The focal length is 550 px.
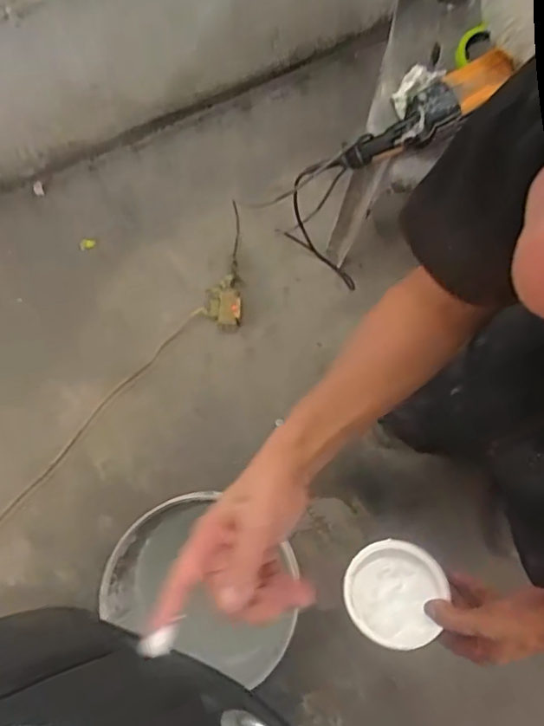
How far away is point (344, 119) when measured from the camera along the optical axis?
1235mm

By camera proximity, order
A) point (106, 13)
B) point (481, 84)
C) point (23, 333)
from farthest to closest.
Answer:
point (23, 333)
point (106, 13)
point (481, 84)

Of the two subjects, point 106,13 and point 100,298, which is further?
point 100,298

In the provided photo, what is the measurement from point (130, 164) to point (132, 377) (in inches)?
19.24

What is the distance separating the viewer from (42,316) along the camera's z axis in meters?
1.225

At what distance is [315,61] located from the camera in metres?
1.235

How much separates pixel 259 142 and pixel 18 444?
849 millimetres

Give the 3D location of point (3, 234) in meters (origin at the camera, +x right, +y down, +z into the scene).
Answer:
(-0.596, -0.285, 1.220)

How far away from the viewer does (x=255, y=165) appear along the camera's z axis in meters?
1.243

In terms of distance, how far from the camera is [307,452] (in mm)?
446

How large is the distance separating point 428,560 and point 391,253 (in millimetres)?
775

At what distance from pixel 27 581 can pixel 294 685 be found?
1.863ft

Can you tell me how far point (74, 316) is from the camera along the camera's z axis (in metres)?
1.223

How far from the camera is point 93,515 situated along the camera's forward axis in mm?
1140

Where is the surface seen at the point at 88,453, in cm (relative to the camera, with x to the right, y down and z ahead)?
(-39.1, 19.3, 117.4)

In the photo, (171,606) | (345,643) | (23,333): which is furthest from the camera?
(23,333)

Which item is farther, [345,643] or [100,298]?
[100,298]

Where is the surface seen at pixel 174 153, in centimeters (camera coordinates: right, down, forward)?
(-22.1, -47.4, 124.9)

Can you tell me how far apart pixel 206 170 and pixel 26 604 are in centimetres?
97.3

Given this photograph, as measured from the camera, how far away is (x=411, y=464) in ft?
4.011

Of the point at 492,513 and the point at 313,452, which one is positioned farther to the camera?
the point at 492,513

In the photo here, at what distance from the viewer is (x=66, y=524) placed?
114.3 cm

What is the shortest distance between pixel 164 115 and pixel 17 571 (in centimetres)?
101.5
